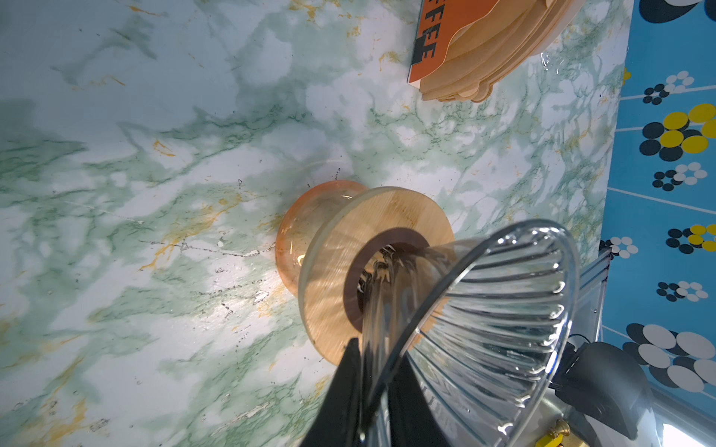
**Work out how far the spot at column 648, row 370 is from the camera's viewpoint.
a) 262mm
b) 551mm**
b)

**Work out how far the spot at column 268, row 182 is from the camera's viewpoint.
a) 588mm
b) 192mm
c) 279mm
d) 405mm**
b)

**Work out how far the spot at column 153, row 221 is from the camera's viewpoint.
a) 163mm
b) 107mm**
a)

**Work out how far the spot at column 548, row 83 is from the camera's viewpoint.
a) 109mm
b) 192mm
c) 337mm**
c)

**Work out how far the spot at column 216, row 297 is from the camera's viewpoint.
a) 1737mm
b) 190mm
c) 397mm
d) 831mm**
b)

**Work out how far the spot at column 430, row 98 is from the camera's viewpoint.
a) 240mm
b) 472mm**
a)

